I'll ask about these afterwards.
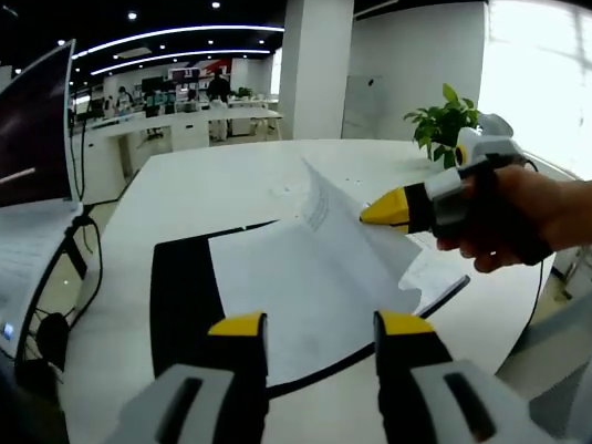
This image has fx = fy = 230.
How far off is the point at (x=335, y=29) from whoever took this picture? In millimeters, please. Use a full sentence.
The distance between the camera and the point at (x=335, y=29) comes out to 2206 millimeters.
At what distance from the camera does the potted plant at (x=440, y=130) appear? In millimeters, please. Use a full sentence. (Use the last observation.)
The z-distance from the camera to the potted plant at (x=440, y=130) is 740 millimeters.
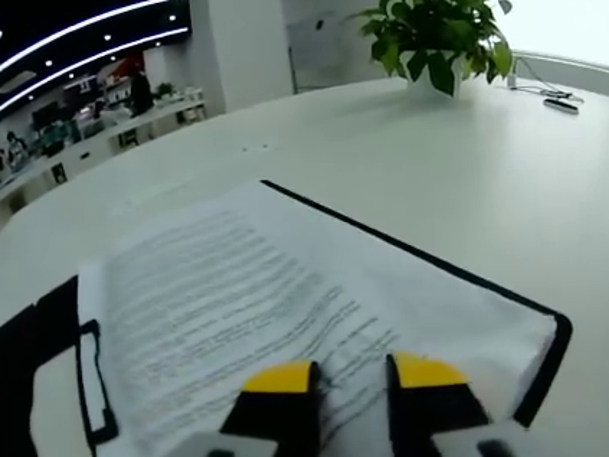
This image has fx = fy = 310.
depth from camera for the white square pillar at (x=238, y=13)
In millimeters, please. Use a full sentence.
Measured from the camera, the white square pillar at (x=238, y=13) is 2195 millimeters away.
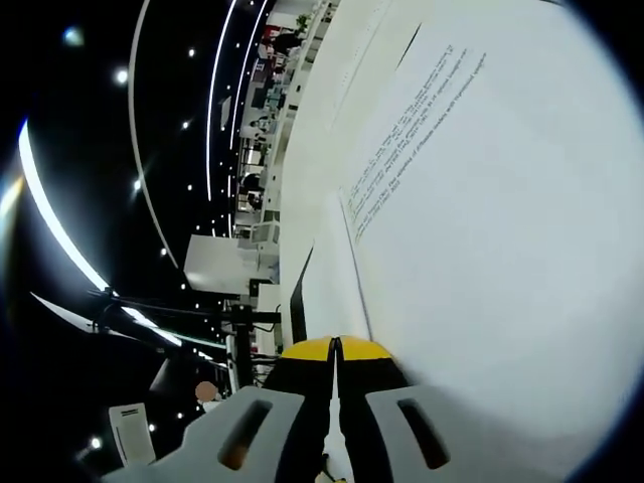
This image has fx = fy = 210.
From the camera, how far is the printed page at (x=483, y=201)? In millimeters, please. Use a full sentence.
In camera coordinates, the printed page at (x=483, y=201) has a depth of 56 millimeters.
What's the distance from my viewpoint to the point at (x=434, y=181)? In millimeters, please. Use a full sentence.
The point at (x=434, y=181) is at a depth of 79 millimeters.
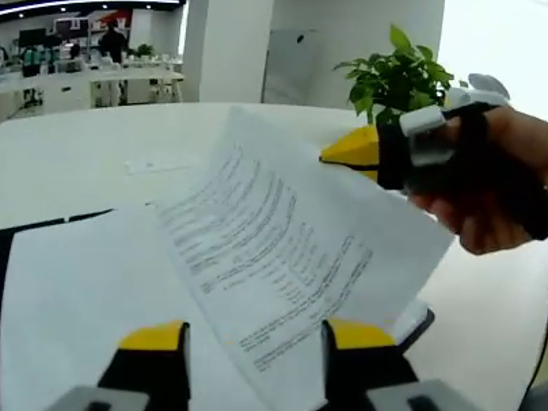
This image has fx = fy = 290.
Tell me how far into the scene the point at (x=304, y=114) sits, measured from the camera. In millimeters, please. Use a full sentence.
Looking through the camera, the point at (x=304, y=114) is about 1100 millimeters away.
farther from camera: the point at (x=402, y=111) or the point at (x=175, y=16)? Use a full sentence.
Of the point at (x=402, y=111) and the point at (x=175, y=16), the one with the larger depth is the point at (x=175, y=16).
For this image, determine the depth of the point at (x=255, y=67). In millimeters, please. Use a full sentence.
The camera sees the point at (x=255, y=67) at a depth of 2817 millimeters.
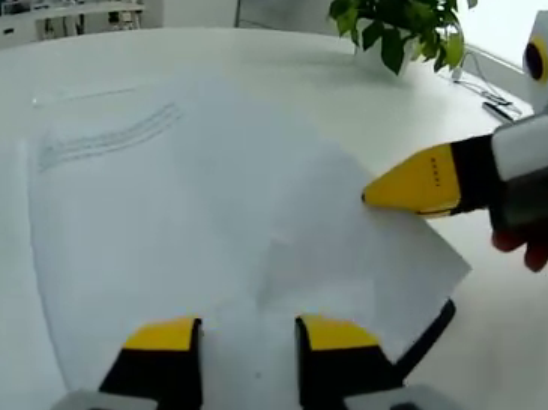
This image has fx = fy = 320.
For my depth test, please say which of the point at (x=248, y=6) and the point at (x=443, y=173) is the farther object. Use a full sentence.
Comparing how far the point at (x=248, y=6) and the point at (x=443, y=173) are from the camera, the farther is the point at (x=248, y=6).
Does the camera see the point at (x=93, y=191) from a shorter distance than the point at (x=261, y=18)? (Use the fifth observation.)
Yes.
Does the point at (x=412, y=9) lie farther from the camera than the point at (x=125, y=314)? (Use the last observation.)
Yes.
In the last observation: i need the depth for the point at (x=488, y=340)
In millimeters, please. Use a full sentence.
Seen from the camera, the point at (x=488, y=340) lies at a depth of 154 millimeters.
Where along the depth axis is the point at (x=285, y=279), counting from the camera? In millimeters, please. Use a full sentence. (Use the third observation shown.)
The camera sees the point at (x=285, y=279) at a depth of 503 millimeters.
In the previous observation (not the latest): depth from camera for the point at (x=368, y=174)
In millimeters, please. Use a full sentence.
The point at (x=368, y=174) has a depth from the camera of 211 millimeters.
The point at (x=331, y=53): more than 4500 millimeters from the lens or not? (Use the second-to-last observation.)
No.
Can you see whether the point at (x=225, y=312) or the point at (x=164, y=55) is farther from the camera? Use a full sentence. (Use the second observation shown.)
Of the two, the point at (x=225, y=312) and the point at (x=164, y=55), the farther is the point at (x=164, y=55).
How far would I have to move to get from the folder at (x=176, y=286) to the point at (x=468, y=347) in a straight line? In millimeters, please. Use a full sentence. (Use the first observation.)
The straight-line distance between the folder at (x=176, y=286) and the point at (x=468, y=347) is 429 millimeters.
